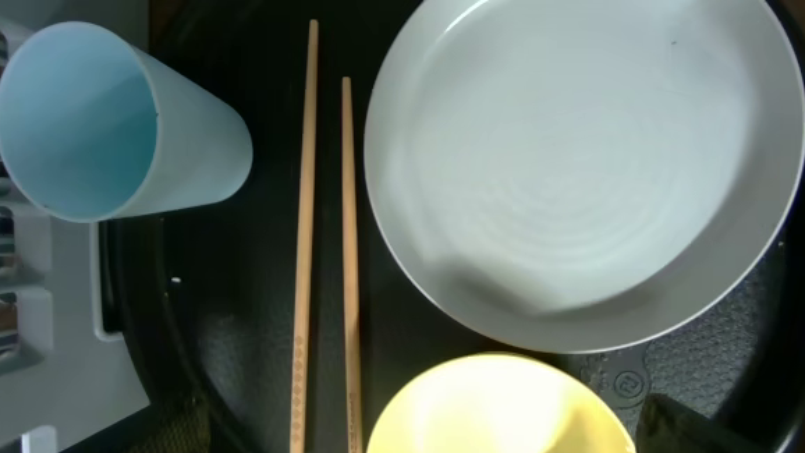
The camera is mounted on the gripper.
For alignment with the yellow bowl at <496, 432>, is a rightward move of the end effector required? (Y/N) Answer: Y
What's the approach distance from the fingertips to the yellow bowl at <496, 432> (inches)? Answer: 4.1 inches
